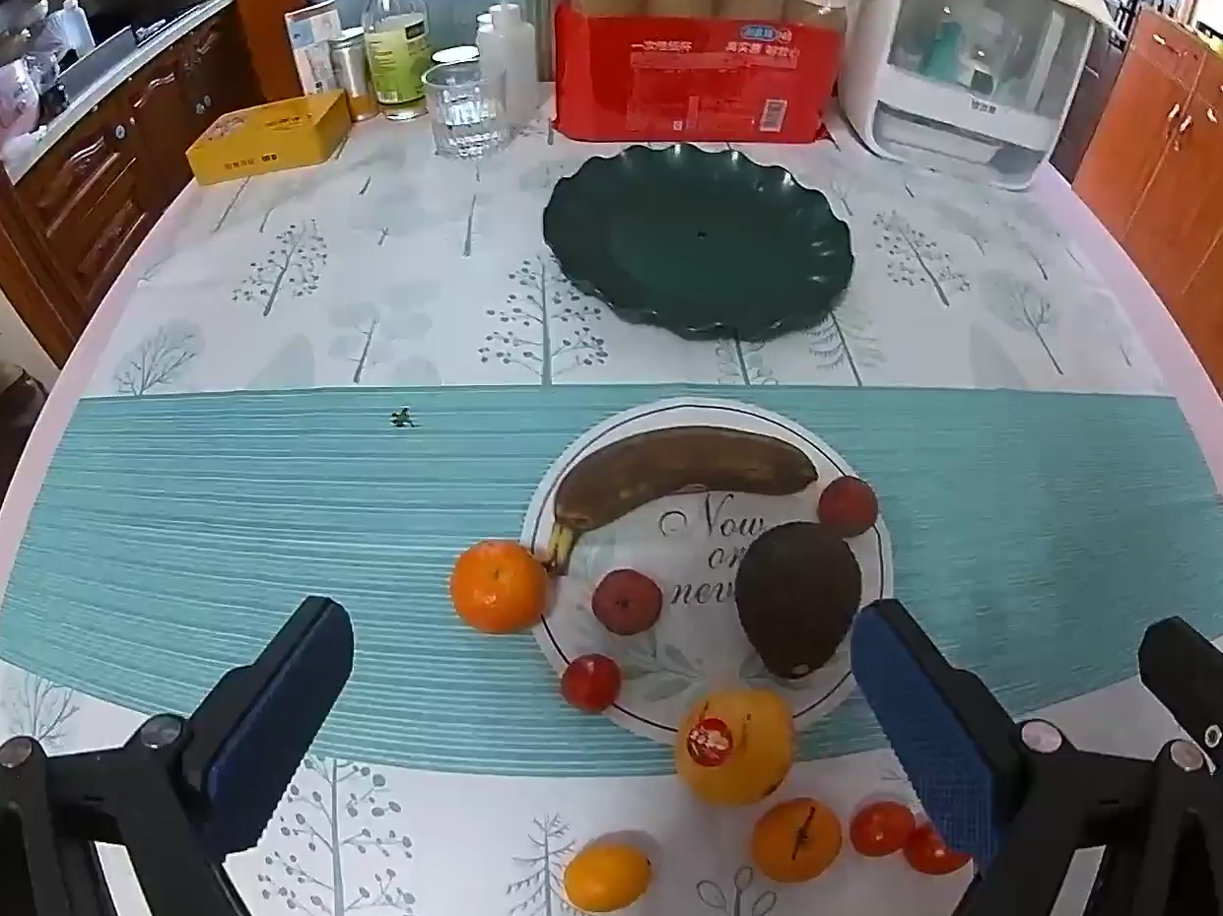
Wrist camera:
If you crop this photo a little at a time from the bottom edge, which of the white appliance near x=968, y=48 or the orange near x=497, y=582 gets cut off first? the orange
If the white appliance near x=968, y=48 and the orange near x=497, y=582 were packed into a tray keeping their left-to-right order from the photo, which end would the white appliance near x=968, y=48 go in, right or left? right
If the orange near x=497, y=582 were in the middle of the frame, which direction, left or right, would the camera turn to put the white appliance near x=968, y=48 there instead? right
